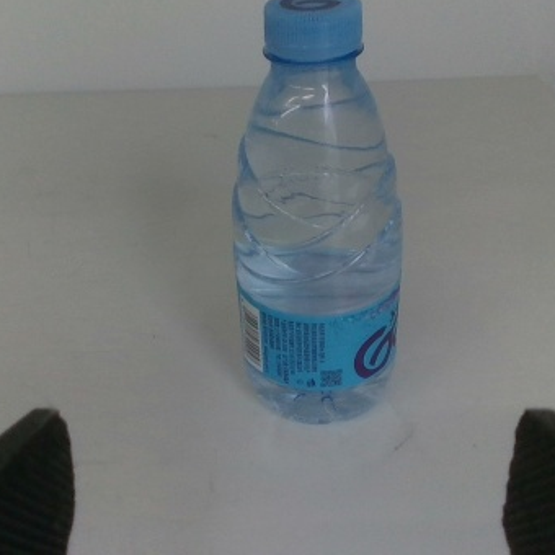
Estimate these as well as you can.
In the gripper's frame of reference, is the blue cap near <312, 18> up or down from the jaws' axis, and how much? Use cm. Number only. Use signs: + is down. -6.2
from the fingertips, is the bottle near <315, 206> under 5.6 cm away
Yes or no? No.
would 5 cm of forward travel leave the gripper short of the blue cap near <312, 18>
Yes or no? Yes.
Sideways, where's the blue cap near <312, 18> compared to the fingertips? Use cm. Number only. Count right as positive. +1.1
